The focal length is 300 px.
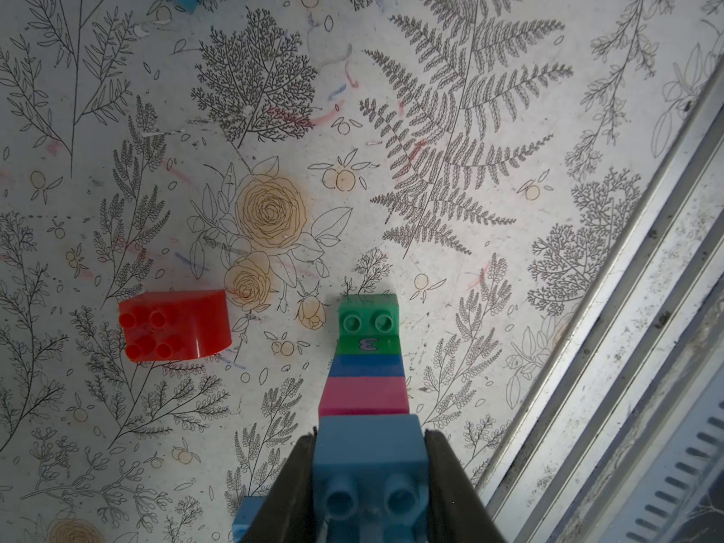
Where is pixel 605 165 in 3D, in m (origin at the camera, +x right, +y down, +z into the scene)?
(0.128, -0.052, 0.159)

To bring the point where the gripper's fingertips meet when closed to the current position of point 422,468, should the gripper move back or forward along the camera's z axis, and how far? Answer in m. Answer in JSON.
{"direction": "back", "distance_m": 0.017}

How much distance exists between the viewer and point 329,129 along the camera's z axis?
15.9 centimetres

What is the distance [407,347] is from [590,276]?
0.359 ft

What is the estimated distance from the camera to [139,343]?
16.1cm

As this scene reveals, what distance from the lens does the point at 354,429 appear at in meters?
0.091

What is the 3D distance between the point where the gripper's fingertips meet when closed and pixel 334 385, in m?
0.027

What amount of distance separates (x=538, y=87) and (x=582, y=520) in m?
0.251

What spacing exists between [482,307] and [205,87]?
0.184 metres

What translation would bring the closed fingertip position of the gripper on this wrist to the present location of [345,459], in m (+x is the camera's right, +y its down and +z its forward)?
(-0.006, -0.005, -0.016)

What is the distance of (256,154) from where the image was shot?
0.163 meters

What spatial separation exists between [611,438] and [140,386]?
29.6cm

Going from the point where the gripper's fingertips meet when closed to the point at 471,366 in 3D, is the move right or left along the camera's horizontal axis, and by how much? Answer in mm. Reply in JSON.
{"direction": "right", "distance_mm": 65}

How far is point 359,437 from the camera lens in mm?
87

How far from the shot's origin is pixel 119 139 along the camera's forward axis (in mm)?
163

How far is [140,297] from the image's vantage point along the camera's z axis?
0.168 m

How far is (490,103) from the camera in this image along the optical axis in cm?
15.5

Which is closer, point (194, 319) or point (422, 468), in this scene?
point (422, 468)

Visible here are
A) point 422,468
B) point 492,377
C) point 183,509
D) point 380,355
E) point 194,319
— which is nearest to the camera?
point 422,468

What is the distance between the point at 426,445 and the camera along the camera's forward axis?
0.086m

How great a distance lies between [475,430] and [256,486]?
0.147 m

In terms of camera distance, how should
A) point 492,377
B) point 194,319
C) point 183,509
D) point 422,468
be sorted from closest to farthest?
1. point 422,468
2. point 194,319
3. point 492,377
4. point 183,509

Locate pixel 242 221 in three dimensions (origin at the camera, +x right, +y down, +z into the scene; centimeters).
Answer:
(-6.6, -2.6, 17.0)

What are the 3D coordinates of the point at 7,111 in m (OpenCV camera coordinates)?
(-0.184, -0.078, 0.162)

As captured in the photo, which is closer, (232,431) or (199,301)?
(199,301)

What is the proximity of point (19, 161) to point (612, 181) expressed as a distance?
1.038 ft
